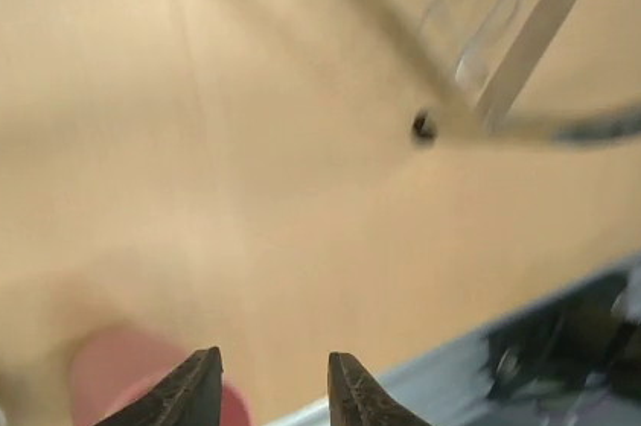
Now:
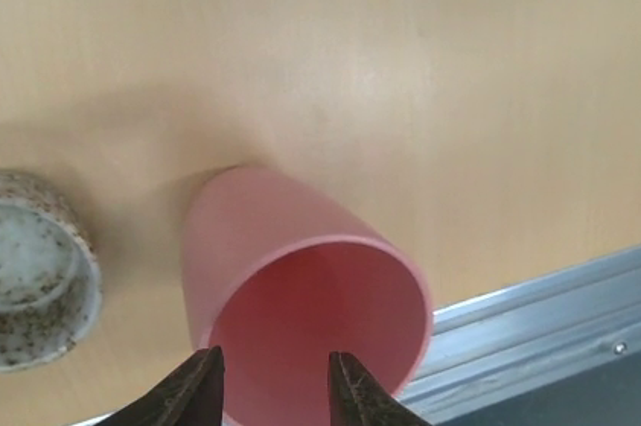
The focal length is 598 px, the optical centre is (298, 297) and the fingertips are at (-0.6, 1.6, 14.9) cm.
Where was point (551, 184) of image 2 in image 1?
[348, 316]
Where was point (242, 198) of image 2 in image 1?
[113, 352]
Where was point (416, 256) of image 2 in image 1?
[250, 382]
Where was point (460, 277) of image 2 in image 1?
[290, 392]
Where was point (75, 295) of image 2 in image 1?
out of view
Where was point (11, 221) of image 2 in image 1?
out of view
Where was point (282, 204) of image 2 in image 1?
[141, 353]
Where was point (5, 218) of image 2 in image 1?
out of view
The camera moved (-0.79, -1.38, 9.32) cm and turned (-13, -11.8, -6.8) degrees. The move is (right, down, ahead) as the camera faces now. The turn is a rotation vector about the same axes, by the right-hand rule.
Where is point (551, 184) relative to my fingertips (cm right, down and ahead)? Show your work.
Match in image 1: (348, 316)
Lens distortion: small
Without the rotation = (348, 316) rotated by (13, 11.8, 6.8) degrees = (484, 191)
Parallax in x = 484 - 551 = -67 px
Pixels from centre = 484 - 298 = 186 px
Depth = (focal length * move right - pixels from centre * move ahead) / parallax = (598 * (-0.79) - 186 * 9.32) / (-67) = (-472.42 - 1733.52) / (-67) = -2205.94 / (-67) = 32.9 cm
Right of the camera = (x - centre x) * depth / focal length = (551 - 298) * 32.9 / 598 = 13.9 cm
Down from the camera = (y - centre y) * depth / focal length = (184 - 297) * 32.9 / 598 = -6.2 cm
From the fingertips = (right, down, depth) - fingertips = (13.9, -6.2, 32.9) - (-0.6, 1.6, 14.9) = (14.5, -7.8, 18.0) cm
If I closed now, would that point be between the fingertips? no
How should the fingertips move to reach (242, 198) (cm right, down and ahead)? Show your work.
Match in image 1: (113, 352)
Lens distortion: small
Without the rotation = (113, 352) rotated by (13, 11.8, 6.8) degrees = (244, 202)
Parallax in y = 202 - 198 = 4 px, too small to triangulate
Depth by eye ~ 21.0 cm
Right of the camera = (x - centre x) * depth / focal length = (242 - 298) * 21.0 / 598 = -2.0 cm
Down from the camera = (y - centre y) * depth / focal length = (198 - 297) * 21.0 / 598 = -3.5 cm
From the fingertips = (right, down, depth) - fingertips = (-2.0, -3.5, 21.0) - (-0.6, 1.6, 14.9) = (-1.4, -5.1, 6.1) cm
If I closed now, would that point be between the fingertips? no
